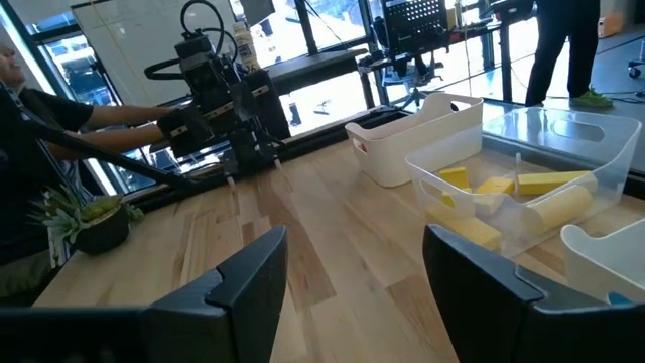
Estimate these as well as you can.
Guess how far the point at 624,125 is from the lens.
A: 70.7 centimetres
B: 32.1 centimetres

B

Guess how far the point at 150,138 is from the lens.
A: 69.5 centimetres
B: 145.1 centimetres

A

Guess how far the point at 270,43 is from the lens.
A: 484.7 centimetres
B: 319.2 centimetres

B

Guess how far the point at 301,161 is from the lens.
A: 123.4 centimetres
B: 370.2 centimetres
C: 213.7 centimetres
D: 71.2 centimetres

D

Guess how far the point at 453,105 is from the lens.
A: 117.4 centimetres
B: 28.0 centimetres
C: 13.7 centimetres
D: 57.4 centimetres

D

